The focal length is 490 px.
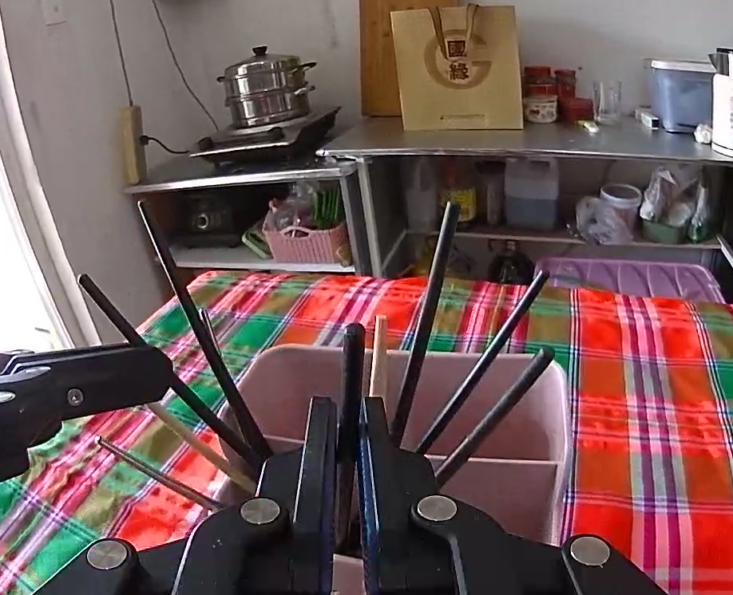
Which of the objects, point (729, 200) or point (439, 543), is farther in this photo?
point (729, 200)

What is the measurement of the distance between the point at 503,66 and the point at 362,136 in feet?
1.336

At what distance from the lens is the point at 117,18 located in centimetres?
116.8

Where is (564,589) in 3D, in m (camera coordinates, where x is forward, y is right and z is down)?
(0.063, 0.032, 0.046)

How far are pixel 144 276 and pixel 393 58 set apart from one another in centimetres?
103.1

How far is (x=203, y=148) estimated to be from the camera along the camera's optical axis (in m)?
1.234

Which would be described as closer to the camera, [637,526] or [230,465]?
[230,465]

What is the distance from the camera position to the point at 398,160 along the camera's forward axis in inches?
54.14

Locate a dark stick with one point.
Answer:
(353, 361)

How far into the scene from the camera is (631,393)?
0.363 meters

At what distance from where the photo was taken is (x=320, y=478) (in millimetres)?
90

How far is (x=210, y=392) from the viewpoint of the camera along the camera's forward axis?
1.435ft

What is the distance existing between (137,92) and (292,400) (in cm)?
142.7

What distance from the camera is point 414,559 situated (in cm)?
7.2

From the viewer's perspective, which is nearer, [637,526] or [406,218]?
[637,526]

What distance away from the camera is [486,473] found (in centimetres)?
19.2

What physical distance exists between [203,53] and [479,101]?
40.90 inches

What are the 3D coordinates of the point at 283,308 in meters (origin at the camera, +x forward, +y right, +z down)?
(0.554, -0.094, 0.012)
